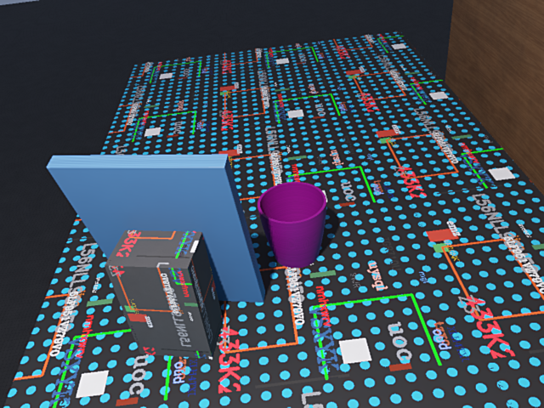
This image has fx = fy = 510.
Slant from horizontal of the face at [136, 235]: 0°
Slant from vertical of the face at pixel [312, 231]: 7°
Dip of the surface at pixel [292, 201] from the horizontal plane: 83°
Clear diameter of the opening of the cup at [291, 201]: 68 millimeters
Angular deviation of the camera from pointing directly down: 53°
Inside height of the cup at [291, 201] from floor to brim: 71 millimeters
